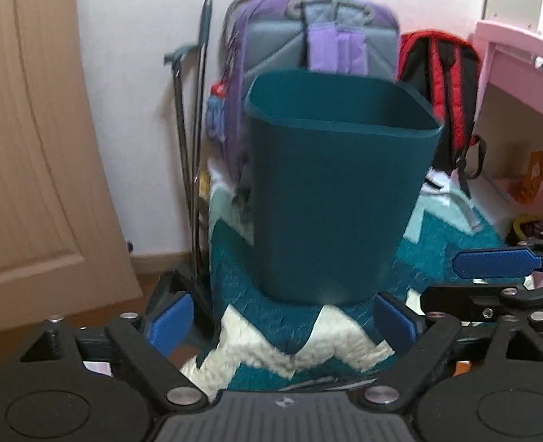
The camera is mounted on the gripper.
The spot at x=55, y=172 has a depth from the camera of 0.623 m.
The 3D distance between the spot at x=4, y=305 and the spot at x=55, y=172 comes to 0.482 m.
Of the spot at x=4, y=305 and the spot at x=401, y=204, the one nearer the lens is the spot at x=401, y=204.
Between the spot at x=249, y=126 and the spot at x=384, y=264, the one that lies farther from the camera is the spot at x=384, y=264.
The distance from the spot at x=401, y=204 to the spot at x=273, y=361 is 0.295 m.
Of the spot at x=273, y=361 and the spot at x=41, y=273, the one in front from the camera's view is the spot at x=273, y=361.
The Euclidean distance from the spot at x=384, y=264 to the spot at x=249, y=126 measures 0.261 m.
